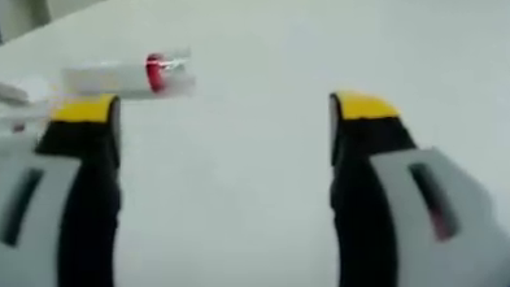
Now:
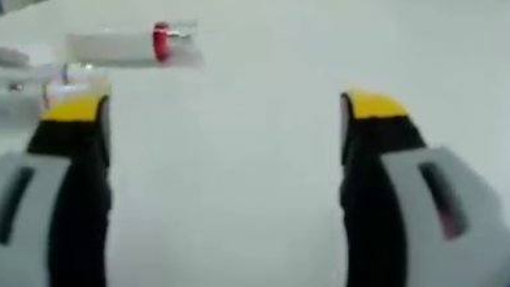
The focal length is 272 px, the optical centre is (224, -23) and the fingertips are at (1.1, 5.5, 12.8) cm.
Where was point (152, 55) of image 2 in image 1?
[147, 86]
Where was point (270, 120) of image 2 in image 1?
[264, 144]
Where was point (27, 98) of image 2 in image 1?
[30, 138]
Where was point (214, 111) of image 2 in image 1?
[210, 139]
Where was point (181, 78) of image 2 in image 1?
[177, 106]
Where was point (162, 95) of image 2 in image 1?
[159, 126]
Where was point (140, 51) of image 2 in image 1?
[136, 82]
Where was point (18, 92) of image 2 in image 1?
[21, 134]
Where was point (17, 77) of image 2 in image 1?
[18, 116]
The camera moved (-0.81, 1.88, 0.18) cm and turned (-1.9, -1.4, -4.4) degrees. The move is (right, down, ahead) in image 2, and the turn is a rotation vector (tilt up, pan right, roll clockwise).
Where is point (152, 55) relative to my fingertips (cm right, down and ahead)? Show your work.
Same point in image 1: (147, 86)
Lens distortion: too large to triangulate
Depth by eye: about 27.7 cm
Right of the camera: about -7.8 cm
Down from the camera: about 8.3 cm
From the fingertips = (right, down, depth) - fingertips = (-7.8, 8.3, 27.7) - (1.1, 5.5, 12.8) = (-8.9, 2.8, 14.9) cm
Would the fingertips close on that exact spot? no
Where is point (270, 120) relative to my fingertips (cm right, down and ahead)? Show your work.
Same point in image 1: (264, 144)
Lens distortion: too large to triangulate
Depth by eye: about 17.5 cm
Right of the camera: about 3.3 cm
Down from the camera: about 10.3 cm
From the fingertips = (right, down, depth) - fingertips = (3.3, 10.3, 17.5) - (1.1, 5.5, 12.8) = (2.2, 4.8, 4.7) cm
Would the fingertips close on that exact spot? no
